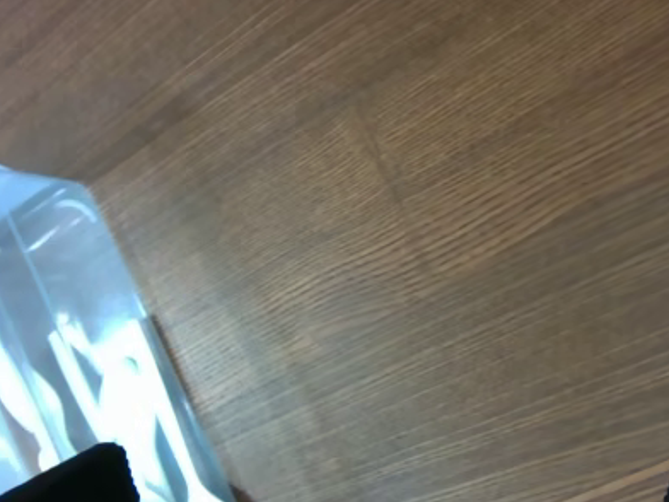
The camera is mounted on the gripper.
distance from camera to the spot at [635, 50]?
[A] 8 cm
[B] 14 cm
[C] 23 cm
[C] 23 cm
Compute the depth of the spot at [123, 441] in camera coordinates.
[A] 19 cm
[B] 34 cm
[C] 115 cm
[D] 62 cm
[B] 34 cm
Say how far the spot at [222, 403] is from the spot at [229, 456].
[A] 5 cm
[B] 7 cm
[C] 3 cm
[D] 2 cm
[C] 3 cm
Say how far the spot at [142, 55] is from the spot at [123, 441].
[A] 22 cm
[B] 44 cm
[A] 22 cm
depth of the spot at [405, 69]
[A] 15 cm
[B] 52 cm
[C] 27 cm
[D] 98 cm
[C] 27 cm
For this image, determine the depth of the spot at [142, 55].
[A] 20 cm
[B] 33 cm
[B] 33 cm
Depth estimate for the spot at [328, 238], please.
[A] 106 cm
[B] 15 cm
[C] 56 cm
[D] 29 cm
[D] 29 cm
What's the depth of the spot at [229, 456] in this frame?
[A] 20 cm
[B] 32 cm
[B] 32 cm
